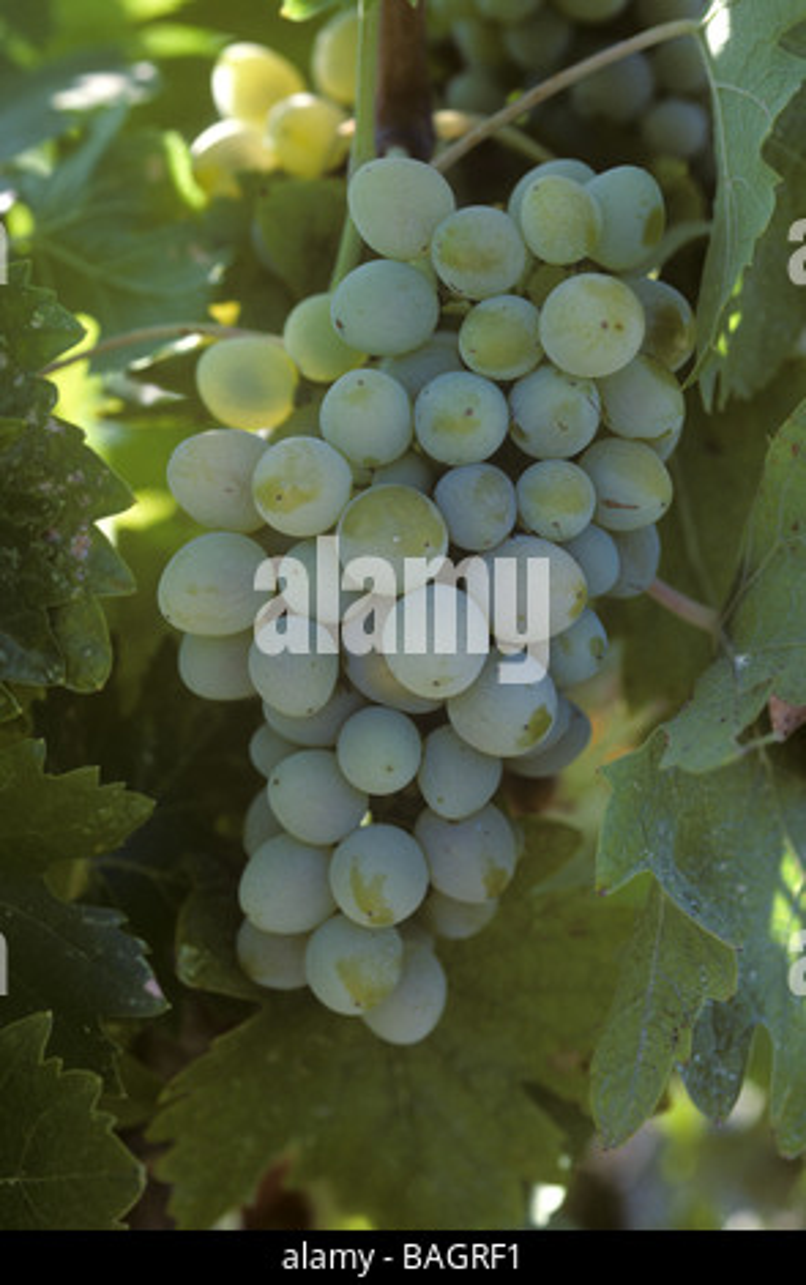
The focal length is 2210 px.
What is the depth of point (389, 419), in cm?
40.2
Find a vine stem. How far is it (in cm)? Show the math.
Location: (564, 86)
Edge pixels: (433, 162), (695, 20)
Apparent span = √((695 - 433)² + (162 - 20)²) = 298 px
True span ≈ 5.9 cm
Distance = focal length · true span / apparent span = 2210 · 5.9 / 298 = 43.8 cm
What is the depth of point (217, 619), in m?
0.411
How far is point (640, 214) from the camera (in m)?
0.414
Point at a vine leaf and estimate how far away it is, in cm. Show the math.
Location: (411, 1092)
Edge pixels: (165, 1179), (613, 982)
Apparent span = √((613 - 165)² + (1179 - 982)²) = 489 px
True span ≈ 10.8 cm
Distance = focal length · true span / apparent span = 2210 · 10.8 / 489 = 48.8 cm
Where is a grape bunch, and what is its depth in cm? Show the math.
Location: (422, 485)
Edge pixels: (315, 993), (528, 173)
Apparent span = √((528 - 315)² + (993 - 173)²) = 847 px
True span ≈ 15.8 cm
Distance = focal length · true span / apparent span = 2210 · 15.8 / 847 = 41.2 cm
